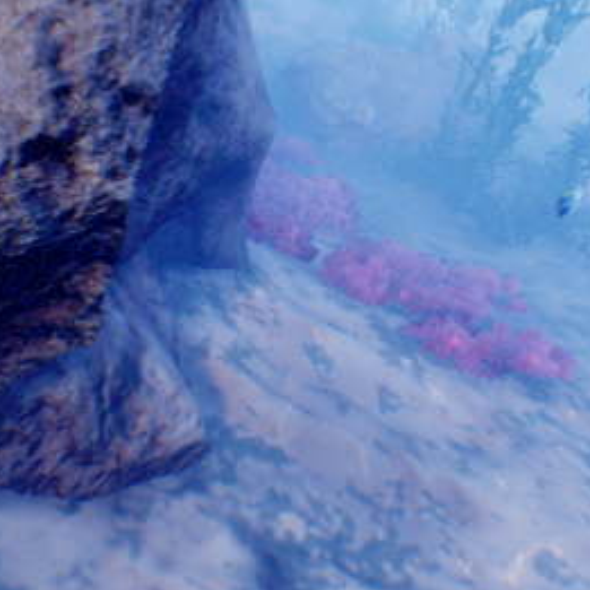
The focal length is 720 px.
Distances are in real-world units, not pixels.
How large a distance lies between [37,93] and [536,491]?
6.73m

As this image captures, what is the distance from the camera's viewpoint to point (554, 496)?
7880 mm

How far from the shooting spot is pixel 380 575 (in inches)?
245

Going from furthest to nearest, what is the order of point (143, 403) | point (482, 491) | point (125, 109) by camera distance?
point (482, 491), point (143, 403), point (125, 109)

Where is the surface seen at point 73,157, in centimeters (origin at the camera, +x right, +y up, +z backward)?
(-92, 60, -303)

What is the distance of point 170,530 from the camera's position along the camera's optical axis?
5568 millimetres

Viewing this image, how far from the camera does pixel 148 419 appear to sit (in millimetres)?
5309

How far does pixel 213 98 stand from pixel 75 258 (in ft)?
11.2

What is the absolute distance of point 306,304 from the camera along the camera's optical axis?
897 centimetres

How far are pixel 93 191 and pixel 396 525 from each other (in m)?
4.65

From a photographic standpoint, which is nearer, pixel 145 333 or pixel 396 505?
pixel 145 333

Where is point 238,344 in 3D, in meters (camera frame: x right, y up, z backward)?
(-0.54, -0.43, -7.43)

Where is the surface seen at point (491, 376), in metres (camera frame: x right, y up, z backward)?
(2.53, -0.97, -9.36)

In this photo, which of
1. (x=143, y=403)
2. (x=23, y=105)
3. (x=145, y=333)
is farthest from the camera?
(x=145, y=333)

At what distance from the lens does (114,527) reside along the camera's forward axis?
5238mm

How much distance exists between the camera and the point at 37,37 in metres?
2.78

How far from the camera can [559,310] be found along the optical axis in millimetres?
13229

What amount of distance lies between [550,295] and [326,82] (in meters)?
7.78

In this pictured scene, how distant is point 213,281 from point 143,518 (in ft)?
9.98

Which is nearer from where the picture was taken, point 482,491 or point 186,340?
point 186,340

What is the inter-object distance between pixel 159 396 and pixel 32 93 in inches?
116

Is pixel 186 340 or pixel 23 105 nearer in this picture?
pixel 23 105

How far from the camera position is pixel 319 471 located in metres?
6.78
